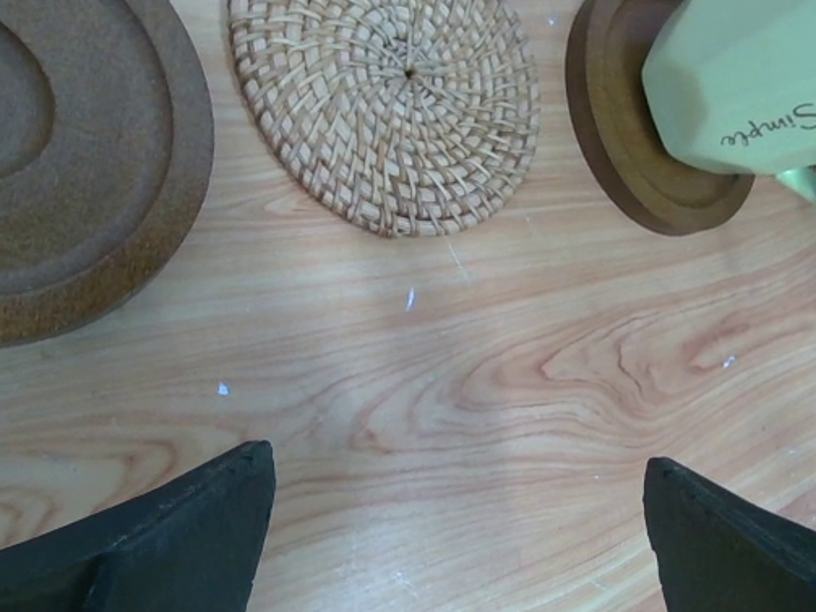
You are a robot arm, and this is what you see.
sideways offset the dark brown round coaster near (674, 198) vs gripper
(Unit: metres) Right by 0.085 m
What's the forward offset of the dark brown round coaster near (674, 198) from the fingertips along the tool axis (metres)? Roughly 0.144 m
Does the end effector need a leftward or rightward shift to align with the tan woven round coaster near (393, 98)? Left
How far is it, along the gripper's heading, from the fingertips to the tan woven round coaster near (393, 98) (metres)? Roughly 0.110 m
